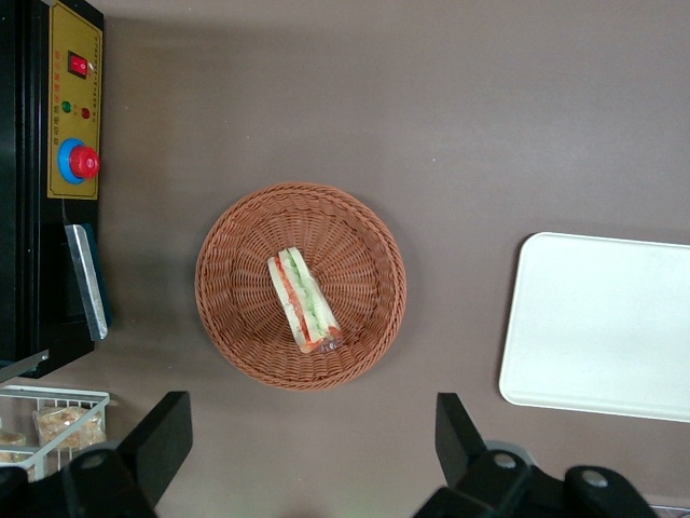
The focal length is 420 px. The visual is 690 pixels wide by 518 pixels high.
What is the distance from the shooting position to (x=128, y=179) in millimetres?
616

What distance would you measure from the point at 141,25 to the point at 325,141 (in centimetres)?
30.2

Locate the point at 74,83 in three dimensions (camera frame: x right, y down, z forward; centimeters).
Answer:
(-35.1, -23.3, 53.5)

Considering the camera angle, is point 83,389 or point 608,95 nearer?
point 608,95

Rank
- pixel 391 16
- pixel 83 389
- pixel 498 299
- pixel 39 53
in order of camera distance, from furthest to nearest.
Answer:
pixel 83 389, pixel 498 299, pixel 391 16, pixel 39 53

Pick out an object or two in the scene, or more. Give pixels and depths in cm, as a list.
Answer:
- basket (232, 324): 61.6 cm
- sandwich (306, 300): 53.7 cm

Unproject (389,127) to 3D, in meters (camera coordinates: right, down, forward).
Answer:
(0.059, -0.192, 0.586)

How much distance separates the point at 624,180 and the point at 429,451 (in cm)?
49.5

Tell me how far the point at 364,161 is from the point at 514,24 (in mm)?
268

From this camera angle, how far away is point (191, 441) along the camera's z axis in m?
0.15

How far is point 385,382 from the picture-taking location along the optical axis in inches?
25.52

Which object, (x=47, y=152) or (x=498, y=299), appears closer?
(x=47, y=152)

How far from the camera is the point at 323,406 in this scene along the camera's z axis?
2.166 feet

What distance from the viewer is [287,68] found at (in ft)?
1.90

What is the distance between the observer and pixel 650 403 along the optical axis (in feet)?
2.06

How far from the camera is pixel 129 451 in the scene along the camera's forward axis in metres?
0.11

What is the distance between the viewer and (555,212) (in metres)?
0.59

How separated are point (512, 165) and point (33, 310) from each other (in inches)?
25.50
